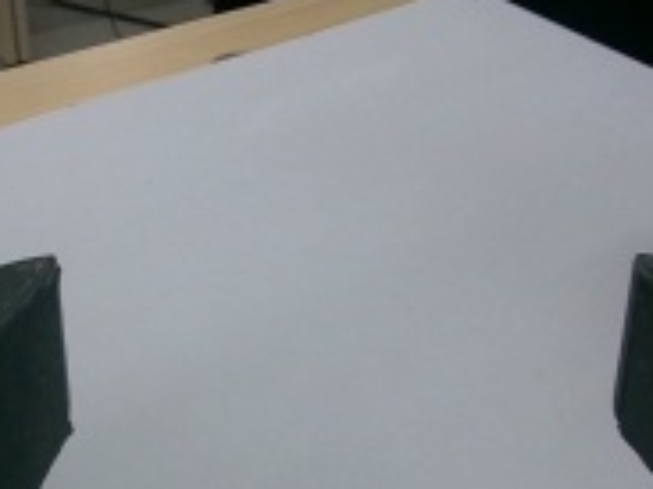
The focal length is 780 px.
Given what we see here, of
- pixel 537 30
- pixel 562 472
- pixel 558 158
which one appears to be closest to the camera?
pixel 562 472

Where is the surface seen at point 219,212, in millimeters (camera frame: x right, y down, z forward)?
(-57, -17, 406)

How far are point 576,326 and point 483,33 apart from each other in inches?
13.00

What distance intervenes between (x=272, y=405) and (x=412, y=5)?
44.9 cm

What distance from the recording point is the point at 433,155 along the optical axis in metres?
0.48

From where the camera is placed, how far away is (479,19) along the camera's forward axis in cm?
65.6

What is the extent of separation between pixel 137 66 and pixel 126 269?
240 mm

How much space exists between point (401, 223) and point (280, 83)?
0.16m

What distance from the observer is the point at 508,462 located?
313 millimetres

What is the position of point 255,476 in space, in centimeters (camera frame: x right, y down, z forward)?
(-2.7, 8.7, 28.9)

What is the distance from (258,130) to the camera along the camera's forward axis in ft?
1.55

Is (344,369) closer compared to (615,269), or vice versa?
(344,369)

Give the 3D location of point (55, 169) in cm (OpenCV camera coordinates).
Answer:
(-14.7, -4.1, 41.3)

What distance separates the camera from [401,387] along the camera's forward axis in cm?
33.4

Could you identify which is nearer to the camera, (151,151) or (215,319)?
(215,319)

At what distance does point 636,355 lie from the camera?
0.10 m

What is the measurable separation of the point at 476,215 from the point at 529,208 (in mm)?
37

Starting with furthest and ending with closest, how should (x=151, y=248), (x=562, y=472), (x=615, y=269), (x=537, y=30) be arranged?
(x=537, y=30)
(x=615, y=269)
(x=151, y=248)
(x=562, y=472)

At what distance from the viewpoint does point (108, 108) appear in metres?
0.47

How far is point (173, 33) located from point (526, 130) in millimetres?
279

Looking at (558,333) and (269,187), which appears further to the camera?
(269,187)

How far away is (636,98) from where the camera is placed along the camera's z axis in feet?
1.93

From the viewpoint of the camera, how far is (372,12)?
2.220 feet
